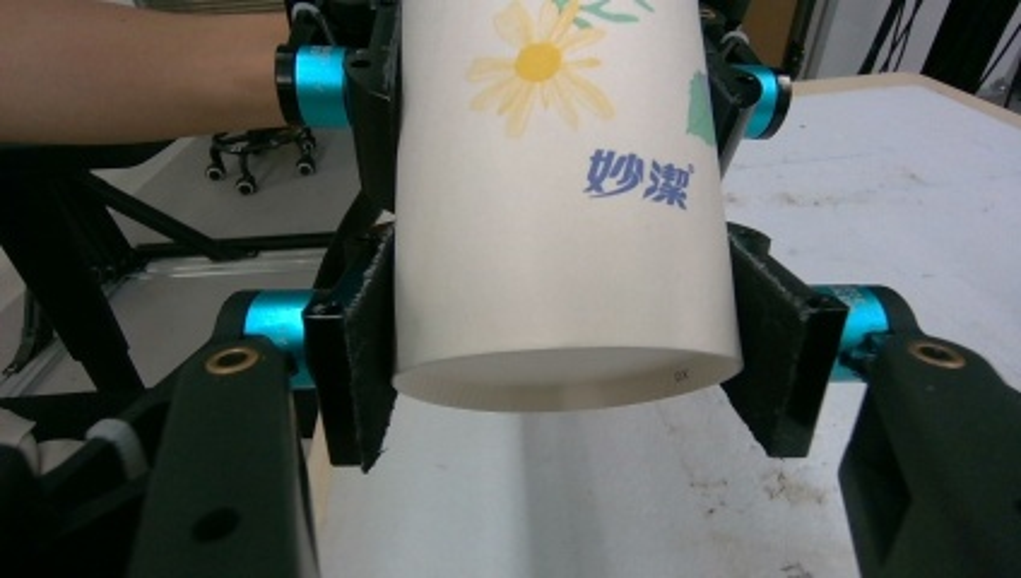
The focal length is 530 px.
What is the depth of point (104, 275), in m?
1.468
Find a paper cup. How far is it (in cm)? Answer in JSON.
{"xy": [564, 292], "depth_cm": 7.3}
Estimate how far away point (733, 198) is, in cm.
35.9
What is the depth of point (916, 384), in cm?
6.6
